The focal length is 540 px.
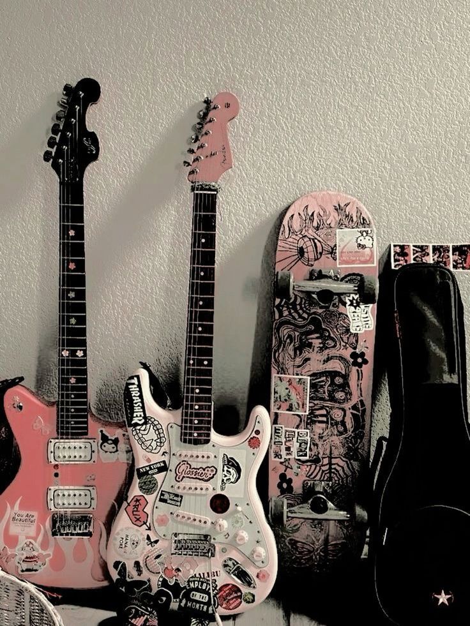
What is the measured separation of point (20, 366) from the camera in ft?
5.14

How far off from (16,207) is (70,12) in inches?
21.3

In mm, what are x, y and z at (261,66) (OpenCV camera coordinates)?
(70, -653, 1434)

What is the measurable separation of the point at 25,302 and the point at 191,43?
84 cm

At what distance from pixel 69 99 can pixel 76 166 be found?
0.18 metres

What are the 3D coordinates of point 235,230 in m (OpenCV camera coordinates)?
(0.00, -0.23, 1.49)

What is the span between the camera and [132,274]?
1518 millimetres

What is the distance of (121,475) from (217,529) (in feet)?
0.95

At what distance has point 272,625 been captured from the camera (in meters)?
1.34

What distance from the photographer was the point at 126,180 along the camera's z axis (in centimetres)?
149

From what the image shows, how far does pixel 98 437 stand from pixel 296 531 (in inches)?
22.8

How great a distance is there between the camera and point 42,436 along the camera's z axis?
1.41 meters

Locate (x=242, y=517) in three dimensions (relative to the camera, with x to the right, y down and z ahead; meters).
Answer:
(0.02, 0.51, 1.34)

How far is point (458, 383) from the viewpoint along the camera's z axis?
131 centimetres

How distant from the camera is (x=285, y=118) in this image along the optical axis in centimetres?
145

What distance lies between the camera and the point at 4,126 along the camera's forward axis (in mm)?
1495

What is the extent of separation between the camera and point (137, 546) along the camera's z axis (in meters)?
1.35

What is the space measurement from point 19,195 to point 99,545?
97 cm
